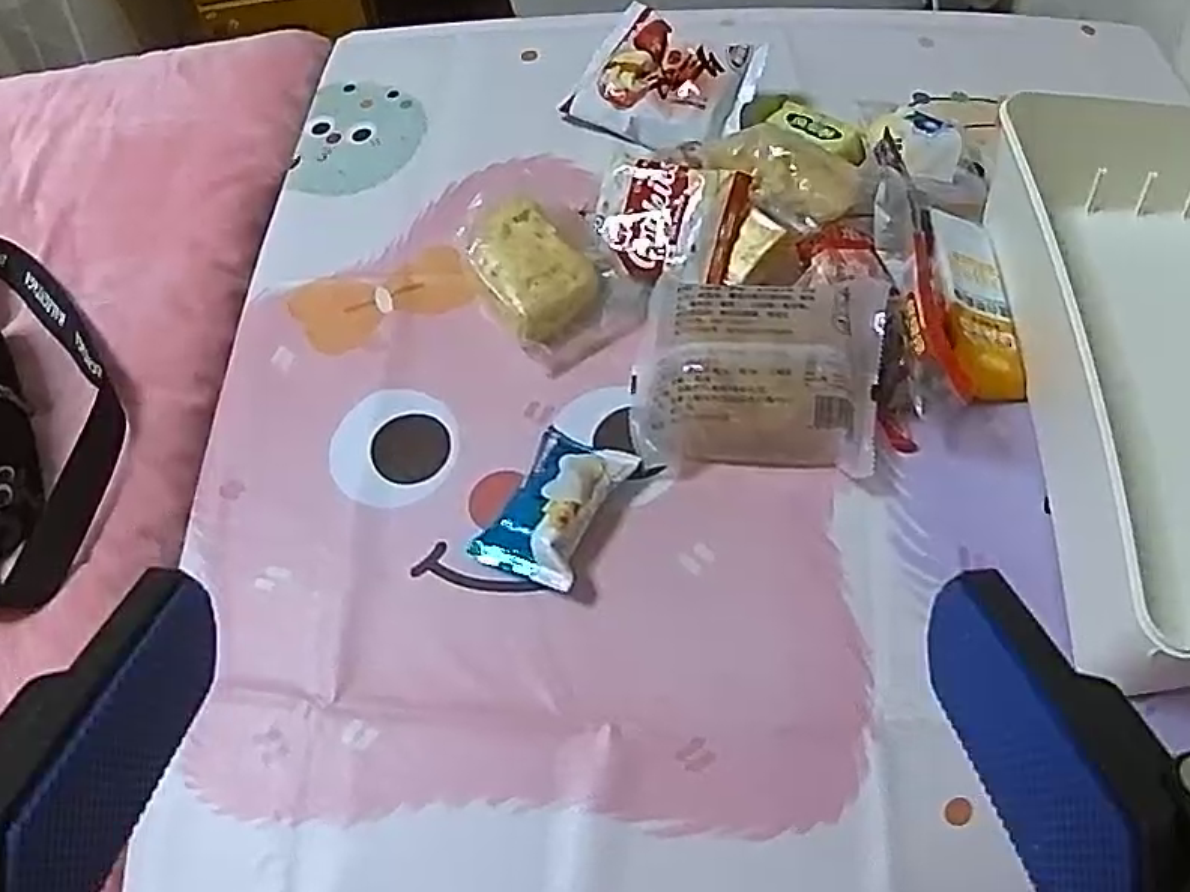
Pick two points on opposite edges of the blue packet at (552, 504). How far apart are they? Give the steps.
Real span: about 6.8 cm
Edge pixels: (514, 573), (585, 445)
Span in the image = sqrt((585 - 514)^2 + (573 - 445)^2) = 146 px
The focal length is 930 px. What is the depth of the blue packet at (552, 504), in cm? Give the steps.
Distance = focal length * real span / span in the image = 930 * 6.8 / 146 = 43.3 cm
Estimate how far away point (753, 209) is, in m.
0.491
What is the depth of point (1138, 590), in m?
0.287
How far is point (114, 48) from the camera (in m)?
1.467
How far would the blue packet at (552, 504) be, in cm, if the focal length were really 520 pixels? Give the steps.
Distance = focal length * real span / span in the image = 520 * 6.8 / 146 = 24.2 cm
